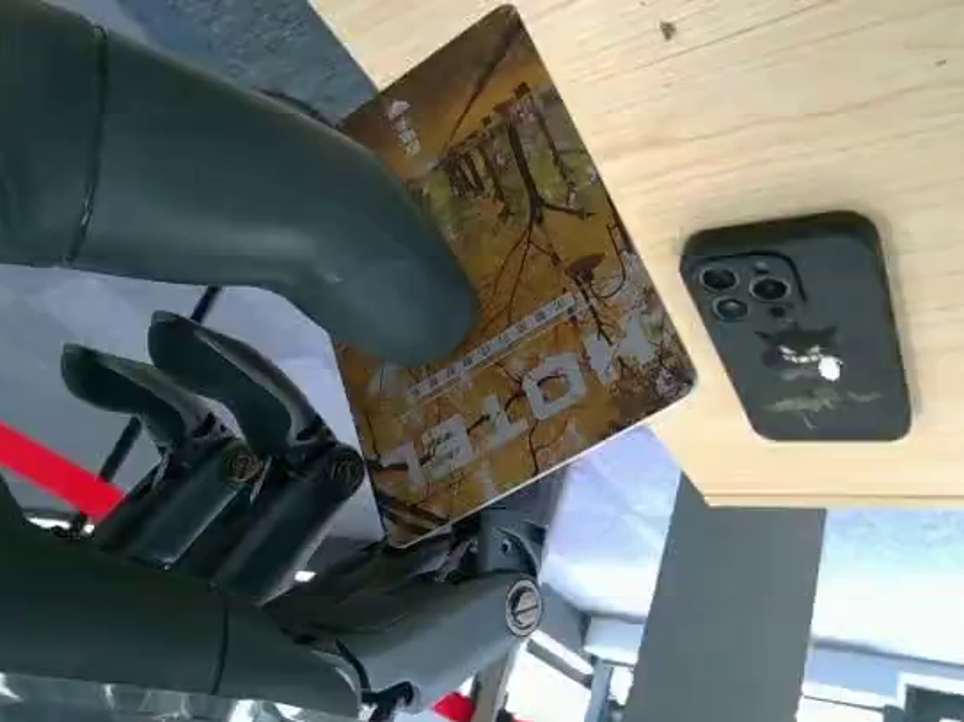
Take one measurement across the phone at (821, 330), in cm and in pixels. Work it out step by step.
Real span ~ 7.3 cm
Edge pixels: (717, 350), (893, 318)
Span in the image = sqrt((893 - 717)**2 + (350 - 318)**2) = 179 px
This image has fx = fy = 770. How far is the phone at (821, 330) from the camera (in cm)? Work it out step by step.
Distance from the camera = focal length * real span / span in the image = 770 * 7.3 / 179 = 31.4 cm
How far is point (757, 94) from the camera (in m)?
0.253
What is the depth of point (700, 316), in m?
0.340
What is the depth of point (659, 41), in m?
0.247
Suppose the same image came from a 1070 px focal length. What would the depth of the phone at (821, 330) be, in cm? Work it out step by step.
Distance from the camera = focal length * real span / span in the image = 1070 * 7.3 / 179 = 43.6 cm
